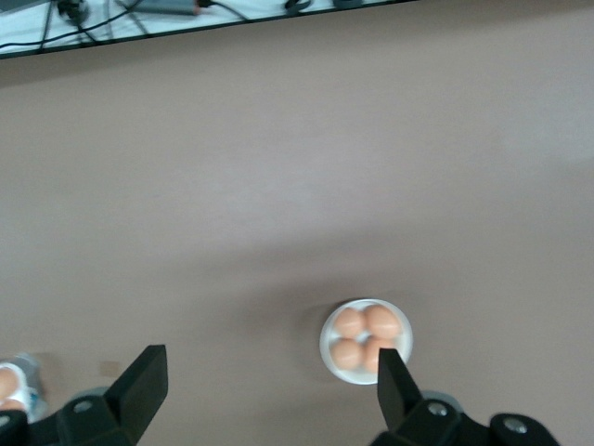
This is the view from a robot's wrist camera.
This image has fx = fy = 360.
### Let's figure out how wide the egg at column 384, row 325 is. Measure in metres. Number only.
0.046

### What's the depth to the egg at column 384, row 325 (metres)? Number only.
0.485

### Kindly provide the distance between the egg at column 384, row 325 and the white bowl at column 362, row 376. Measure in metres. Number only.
0.081

